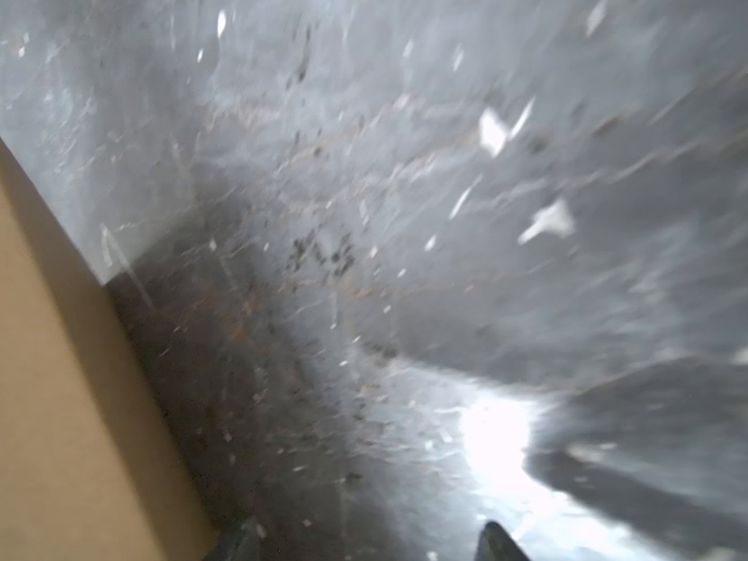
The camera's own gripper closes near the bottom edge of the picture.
<question>How much does the wrist need to advance for the fingertips to be even with the cardboard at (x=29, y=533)?</question>
<answer>7 mm</answer>
<question>Am I to the right of the cardboard, meaning I should slide left?</question>
<answer>yes</answer>
